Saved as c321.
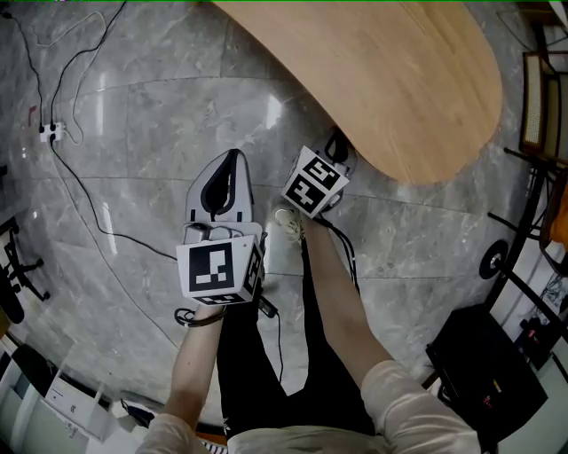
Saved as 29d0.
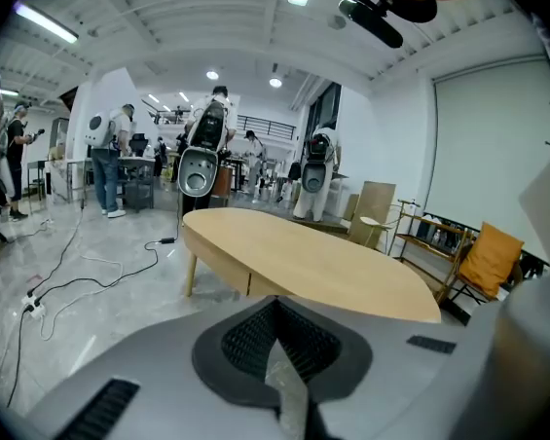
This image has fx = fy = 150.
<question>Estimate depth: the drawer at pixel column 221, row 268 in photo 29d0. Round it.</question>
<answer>41 cm.</answer>
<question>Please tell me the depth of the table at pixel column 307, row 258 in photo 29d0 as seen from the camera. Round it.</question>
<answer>About 40 cm from the camera.</answer>
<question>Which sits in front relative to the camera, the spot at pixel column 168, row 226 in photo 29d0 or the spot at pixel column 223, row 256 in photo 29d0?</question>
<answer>the spot at pixel column 223, row 256 in photo 29d0</answer>
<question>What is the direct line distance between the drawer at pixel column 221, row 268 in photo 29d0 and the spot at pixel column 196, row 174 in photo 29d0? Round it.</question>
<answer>Best guess: 104 cm.</answer>
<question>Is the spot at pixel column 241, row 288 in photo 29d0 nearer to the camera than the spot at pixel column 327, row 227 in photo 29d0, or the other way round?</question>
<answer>It looks like the spot at pixel column 241, row 288 in photo 29d0 is nearer.</answer>
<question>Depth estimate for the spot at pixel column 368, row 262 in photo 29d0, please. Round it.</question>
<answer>It's roughly 44 cm from the lens.</answer>
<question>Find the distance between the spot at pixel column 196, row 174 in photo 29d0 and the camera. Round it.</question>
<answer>Somewhere near 115 cm.</answer>
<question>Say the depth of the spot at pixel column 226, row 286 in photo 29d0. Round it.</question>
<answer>Depth: 79 cm.</answer>
